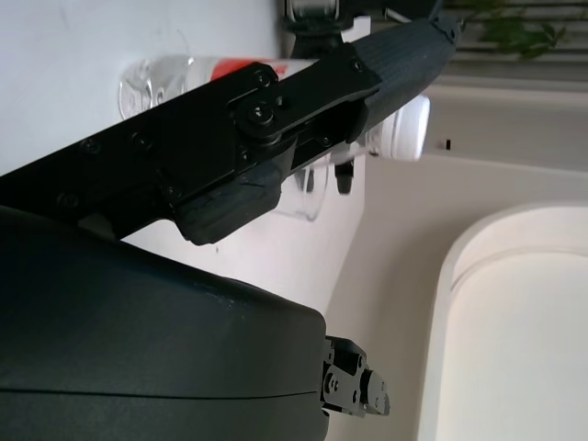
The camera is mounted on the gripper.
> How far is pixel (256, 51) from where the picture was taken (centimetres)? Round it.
About 35 centimeters
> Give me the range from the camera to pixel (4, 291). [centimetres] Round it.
About 4 centimeters
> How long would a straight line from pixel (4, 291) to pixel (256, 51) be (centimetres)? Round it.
About 35 centimeters
